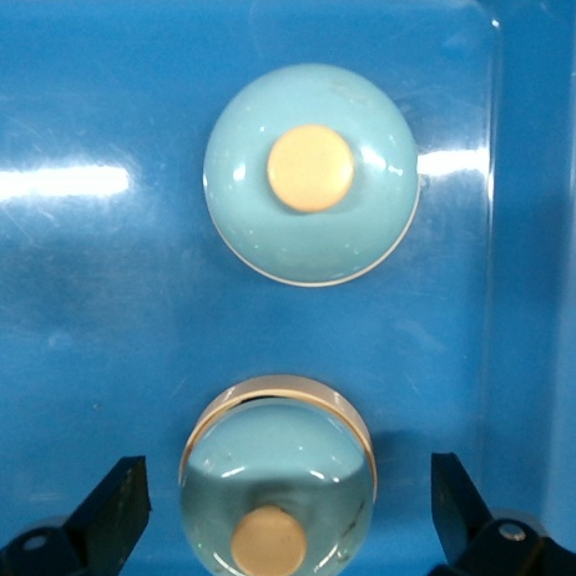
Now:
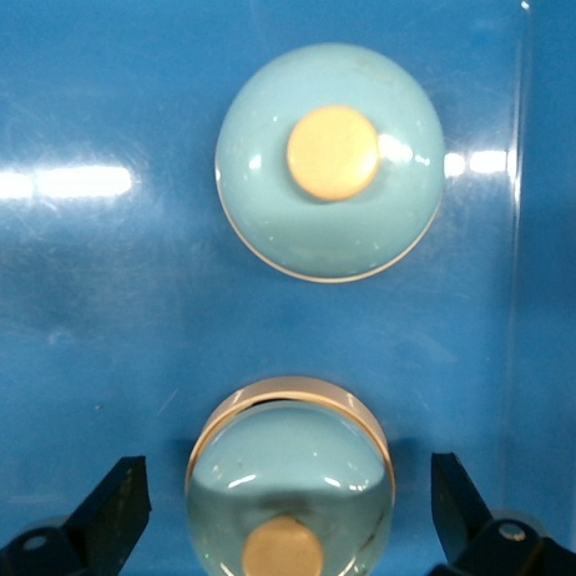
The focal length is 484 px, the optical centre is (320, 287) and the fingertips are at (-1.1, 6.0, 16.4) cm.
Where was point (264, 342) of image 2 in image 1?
[254, 342]
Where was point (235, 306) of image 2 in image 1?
[224, 308]
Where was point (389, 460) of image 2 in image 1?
[371, 453]
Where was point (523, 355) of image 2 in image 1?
[497, 355]
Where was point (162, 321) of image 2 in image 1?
[156, 323]
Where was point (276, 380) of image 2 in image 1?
[264, 379]
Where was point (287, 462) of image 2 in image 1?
[273, 456]
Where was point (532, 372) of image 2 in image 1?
[506, 370]
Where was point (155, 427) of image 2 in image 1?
[151, 424]
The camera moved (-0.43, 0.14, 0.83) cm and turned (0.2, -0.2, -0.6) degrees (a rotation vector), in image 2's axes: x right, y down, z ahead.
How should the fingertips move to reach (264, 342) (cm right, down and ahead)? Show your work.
In image 1: (254, 342)
Lens distortion: small
Without the rotation = (254, 342) rotated by (-0.2, 0.2, 0.6) degrees = (255, 343)
Shift in x = 255 - 264 = -9 px, too small to triangulate
Depth by eye ≈ 15.4 cm
Right of the camera = (x - centre x) × depth / focal length = (264 - 320) × 15.4 / 484 = -1.8 cm
Down from the camera = (y - centre y) × depth / focal length = (342 - 287) × 15.4 / 484 = 1.8 cm
Offset = (right, down, depth) - fingertips = (-1.8, 1.8, 15.4) - (-1.1, 6.0, 16.4) = (-0.7, -4.2, -1.0) cm
Is that point where the fingertips would close? no
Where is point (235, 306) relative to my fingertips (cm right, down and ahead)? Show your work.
In image 1: (224, 308)
Lens distortion: small
Without the rotation = (224, 308) rotated by (-0.2, 0.2, 0.6) degrees = (226, 309)
Shift in x = 226 - 235 = -9 px, too small to triangulate
Depth by eye ≈ 15.2 cm
Right of the camera = (x - centre x) × depth / focal length = (235 - 320) × 15.2 / 484 = -2.7 cm
Down from the camera = (y - centre y) × depth / focal length = (306 - 287) × 15.2 / 484 = 0.6 cm
Offset = (right, down, depth) - fingertips = (-2.7, 0.6, 15.2) - (-1.1, 6.0, 16.4) = (-1.6, -5.4, -1.2) cm
Is that point where the fingertips would close? no
